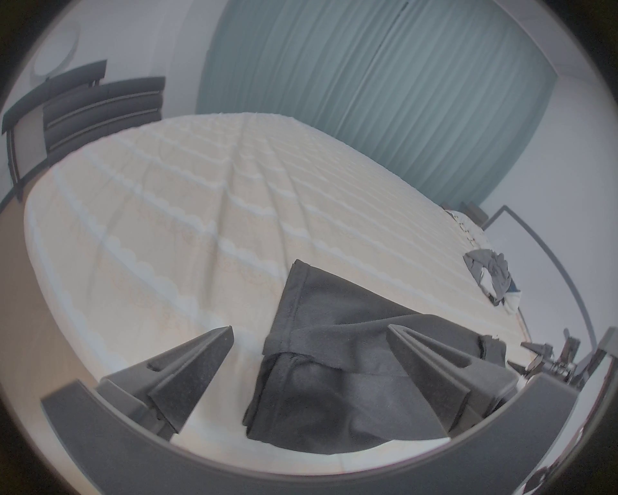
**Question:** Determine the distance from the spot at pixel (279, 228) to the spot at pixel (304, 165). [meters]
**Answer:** 0.275 m

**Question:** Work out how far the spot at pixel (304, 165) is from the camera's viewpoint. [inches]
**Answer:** 16.1 in

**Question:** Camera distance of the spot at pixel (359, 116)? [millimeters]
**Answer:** 1184 mm

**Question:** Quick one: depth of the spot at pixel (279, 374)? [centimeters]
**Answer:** 9.4 cm

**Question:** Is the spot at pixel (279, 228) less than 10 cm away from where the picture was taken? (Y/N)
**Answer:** N

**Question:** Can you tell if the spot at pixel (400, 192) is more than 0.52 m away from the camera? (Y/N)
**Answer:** Y

